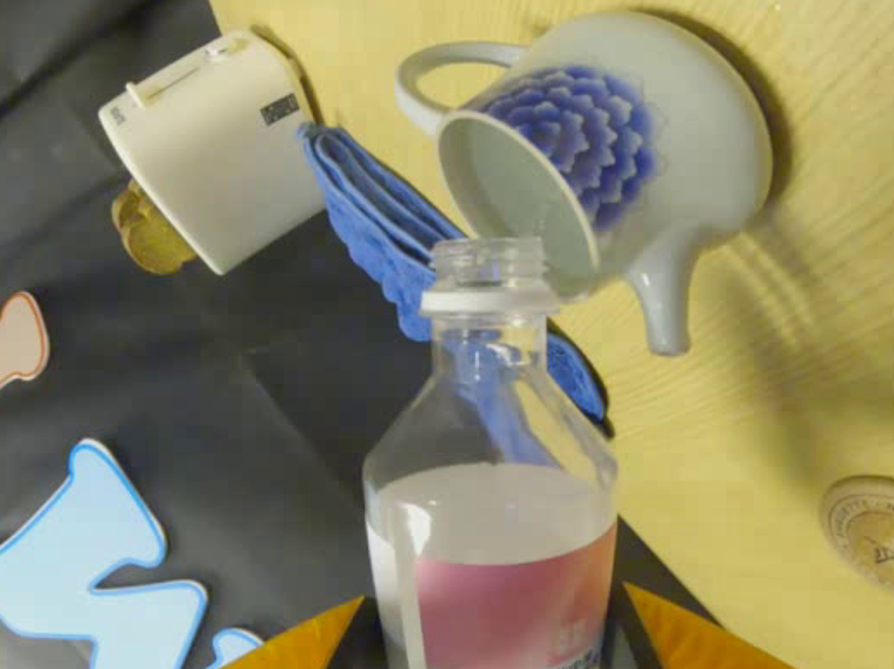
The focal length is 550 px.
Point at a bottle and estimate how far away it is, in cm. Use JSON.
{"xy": [488, 471], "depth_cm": 10.4}
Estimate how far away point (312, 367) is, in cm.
52.3
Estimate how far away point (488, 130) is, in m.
0.12
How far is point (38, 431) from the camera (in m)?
0.48
